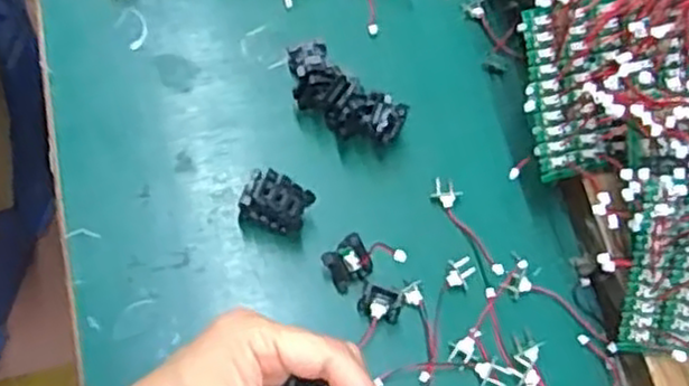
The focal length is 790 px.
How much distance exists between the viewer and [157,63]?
0.442 metres

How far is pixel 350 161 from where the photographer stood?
425 mm

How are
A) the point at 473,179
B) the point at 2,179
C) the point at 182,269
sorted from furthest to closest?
1. the point at 2,179
2. the point at 473,179
3. the point at 182,269

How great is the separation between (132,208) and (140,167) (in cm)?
2.4

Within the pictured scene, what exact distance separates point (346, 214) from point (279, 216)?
0.131 feet

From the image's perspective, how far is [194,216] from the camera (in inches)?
15.83

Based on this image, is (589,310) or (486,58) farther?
(486,58)

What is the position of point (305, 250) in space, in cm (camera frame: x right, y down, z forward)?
(-2.0, 2.9, 40.2)

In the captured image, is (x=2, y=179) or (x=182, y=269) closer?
(x=182, y=269)

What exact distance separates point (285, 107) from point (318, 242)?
0.080m

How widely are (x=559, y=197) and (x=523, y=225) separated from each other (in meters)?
0.027

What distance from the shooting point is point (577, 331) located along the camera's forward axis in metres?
0.392

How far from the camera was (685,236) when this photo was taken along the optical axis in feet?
1.126

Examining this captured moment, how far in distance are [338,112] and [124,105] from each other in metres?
0.115

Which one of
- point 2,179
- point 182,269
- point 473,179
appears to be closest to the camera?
point 182,269

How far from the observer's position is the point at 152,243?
39.3 cm

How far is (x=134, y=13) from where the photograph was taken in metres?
0.451

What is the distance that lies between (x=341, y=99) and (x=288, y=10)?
0.081 m

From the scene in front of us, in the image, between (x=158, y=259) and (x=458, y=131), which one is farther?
(x=458, y=131)

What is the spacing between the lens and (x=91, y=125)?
420mm

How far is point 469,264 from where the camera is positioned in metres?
0.399

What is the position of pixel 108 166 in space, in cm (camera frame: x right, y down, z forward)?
(-12.1, -1.3, 41.0)

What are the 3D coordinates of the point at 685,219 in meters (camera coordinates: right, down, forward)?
(0.148, 0.012, 0.343)
